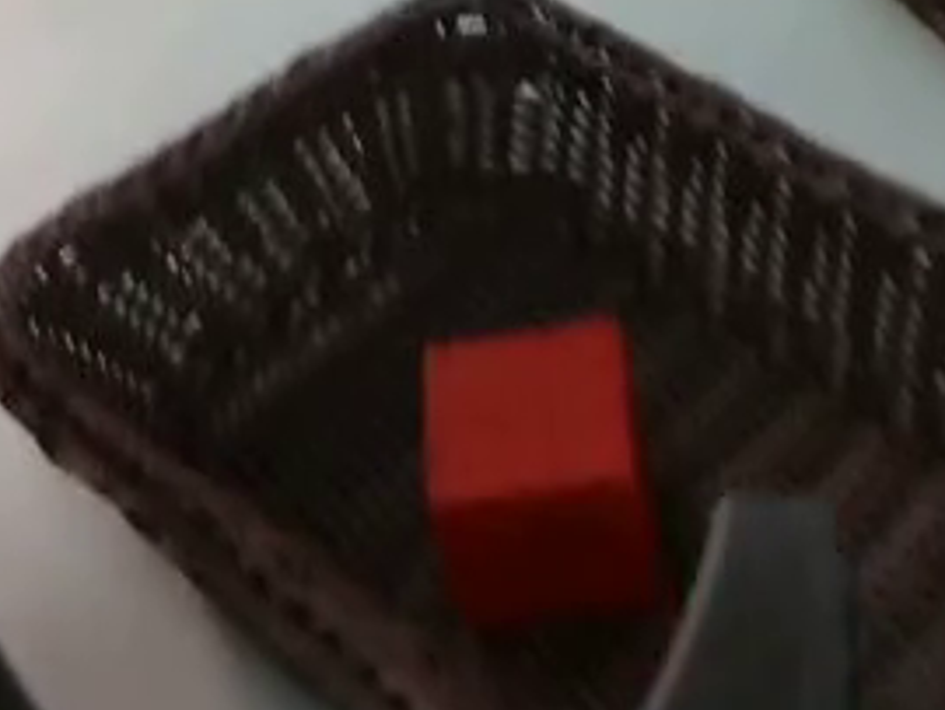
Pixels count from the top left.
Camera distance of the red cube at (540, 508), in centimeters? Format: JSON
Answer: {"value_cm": 48.4}
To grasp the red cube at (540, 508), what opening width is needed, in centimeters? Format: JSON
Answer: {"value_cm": 4.8}
